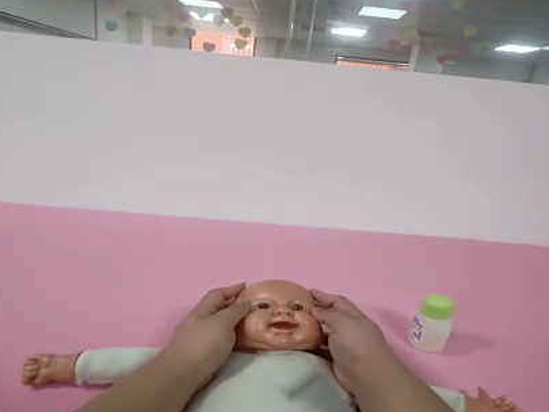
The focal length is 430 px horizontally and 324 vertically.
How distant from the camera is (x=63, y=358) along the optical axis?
1.542 feet

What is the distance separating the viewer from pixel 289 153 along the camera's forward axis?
1.26 metres

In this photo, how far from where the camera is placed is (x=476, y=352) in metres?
0.56

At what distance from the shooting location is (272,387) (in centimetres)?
38.5

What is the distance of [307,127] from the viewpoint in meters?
1.24

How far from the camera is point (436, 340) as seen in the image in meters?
0.55

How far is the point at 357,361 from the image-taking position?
403mm

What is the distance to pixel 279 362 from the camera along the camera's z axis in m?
0.43

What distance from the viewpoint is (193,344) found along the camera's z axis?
1.310 feet
